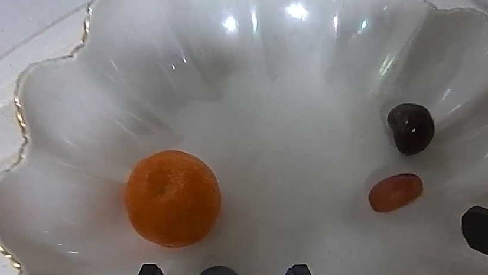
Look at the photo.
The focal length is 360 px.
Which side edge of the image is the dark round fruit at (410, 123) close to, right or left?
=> right
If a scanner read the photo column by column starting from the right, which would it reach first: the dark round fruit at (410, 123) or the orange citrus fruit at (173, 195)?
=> the dark round fruit
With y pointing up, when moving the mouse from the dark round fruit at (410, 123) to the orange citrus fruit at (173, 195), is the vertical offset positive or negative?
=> negative
